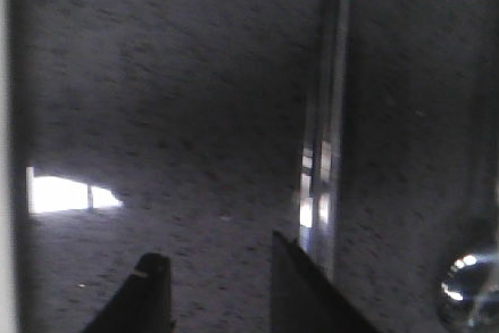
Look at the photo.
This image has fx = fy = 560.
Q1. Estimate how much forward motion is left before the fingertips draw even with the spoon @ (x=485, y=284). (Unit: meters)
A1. 0.087

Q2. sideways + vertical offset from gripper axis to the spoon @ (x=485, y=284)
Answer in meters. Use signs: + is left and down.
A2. -0.101, 0.058

